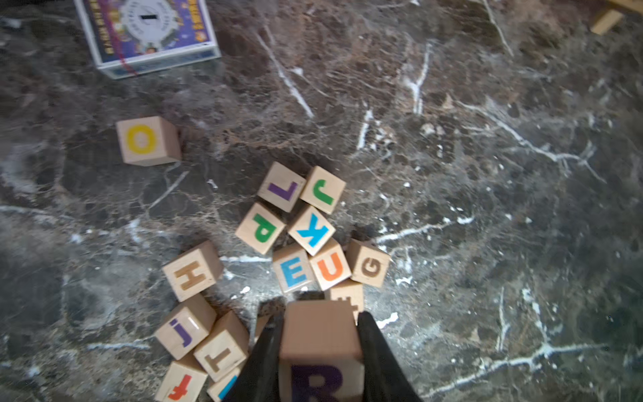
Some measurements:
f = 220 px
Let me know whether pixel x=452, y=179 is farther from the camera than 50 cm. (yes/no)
No.

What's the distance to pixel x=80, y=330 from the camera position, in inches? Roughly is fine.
7 in.

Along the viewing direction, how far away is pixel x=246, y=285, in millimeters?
210 mm.

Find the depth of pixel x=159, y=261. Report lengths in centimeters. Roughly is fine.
20 cm.

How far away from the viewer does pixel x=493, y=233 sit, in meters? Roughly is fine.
0.26 m.

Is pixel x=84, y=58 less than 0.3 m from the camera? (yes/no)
Yes.

